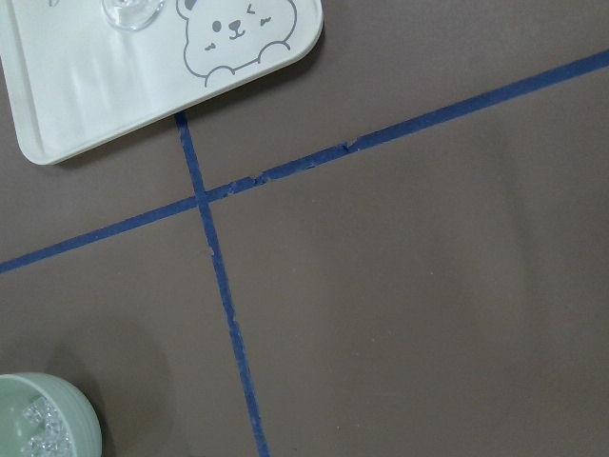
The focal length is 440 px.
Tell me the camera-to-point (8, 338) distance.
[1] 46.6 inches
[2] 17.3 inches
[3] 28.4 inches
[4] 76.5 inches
2

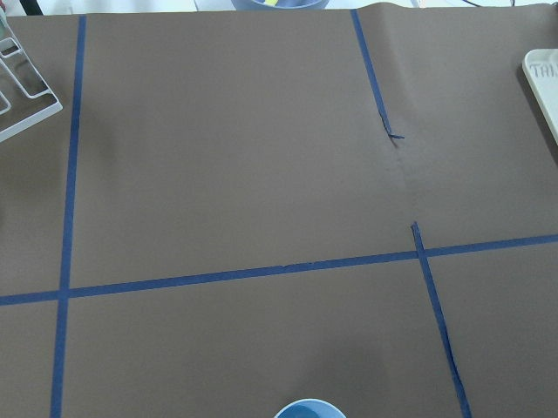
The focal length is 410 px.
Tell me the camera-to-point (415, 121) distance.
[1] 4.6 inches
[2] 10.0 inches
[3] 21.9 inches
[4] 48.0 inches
3

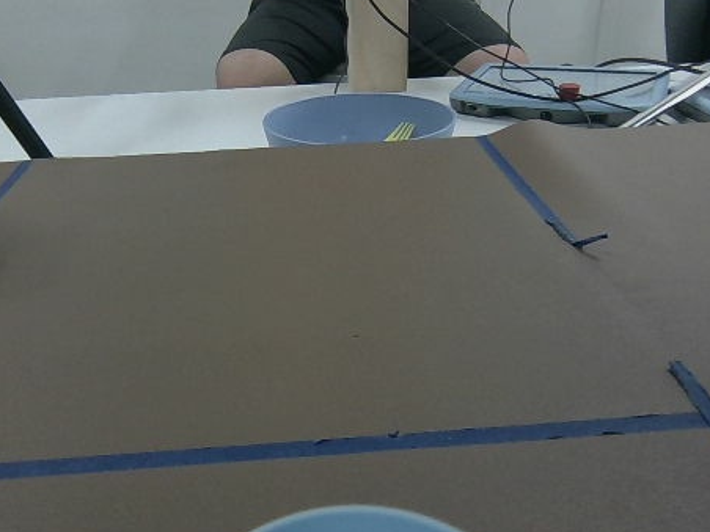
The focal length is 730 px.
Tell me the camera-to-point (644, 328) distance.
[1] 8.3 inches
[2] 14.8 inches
2

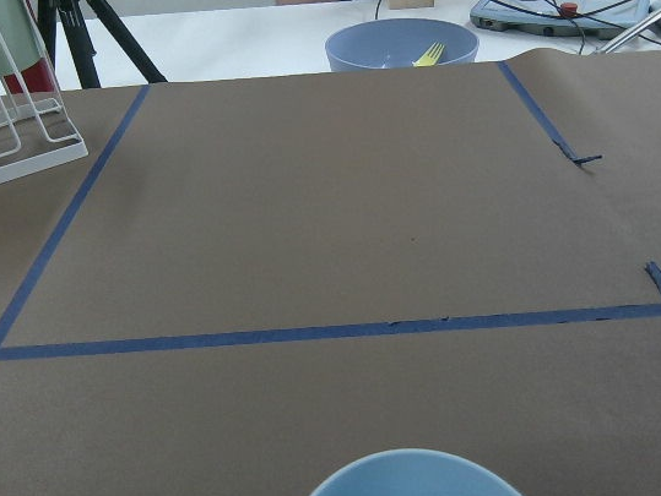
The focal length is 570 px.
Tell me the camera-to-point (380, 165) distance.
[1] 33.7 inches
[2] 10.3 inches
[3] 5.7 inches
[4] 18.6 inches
4

